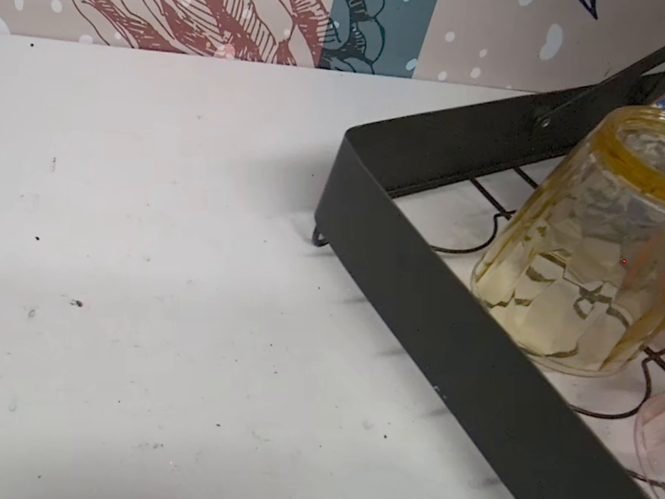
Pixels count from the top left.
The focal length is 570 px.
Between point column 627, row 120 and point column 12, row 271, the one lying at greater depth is point column 627, row 120.
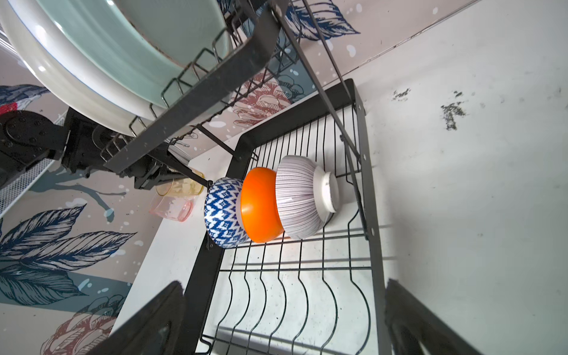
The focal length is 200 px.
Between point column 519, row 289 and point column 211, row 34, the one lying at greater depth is point column 211, row 34.
